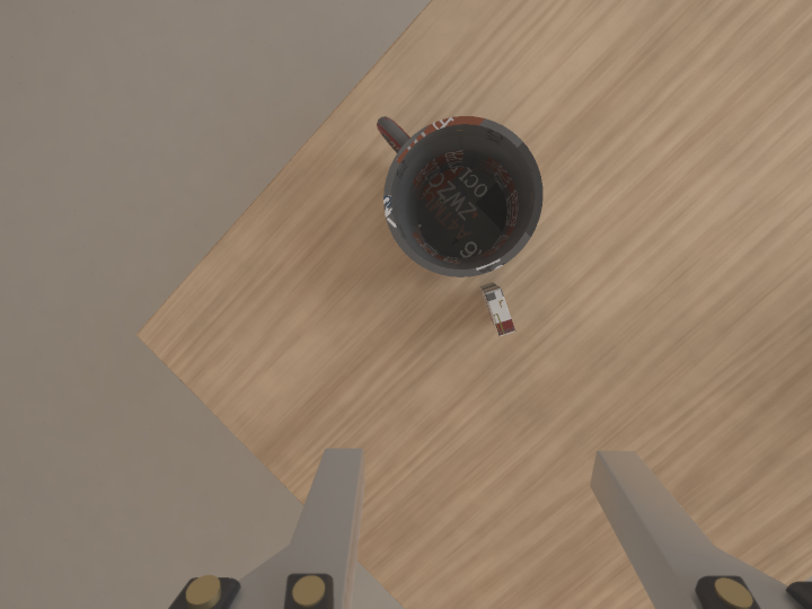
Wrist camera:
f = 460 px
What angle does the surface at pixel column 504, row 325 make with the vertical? about 90°
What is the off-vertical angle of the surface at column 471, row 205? about 90°
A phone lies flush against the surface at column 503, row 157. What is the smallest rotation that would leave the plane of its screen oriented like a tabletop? about 86°
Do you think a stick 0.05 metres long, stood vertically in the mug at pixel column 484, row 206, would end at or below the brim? yes
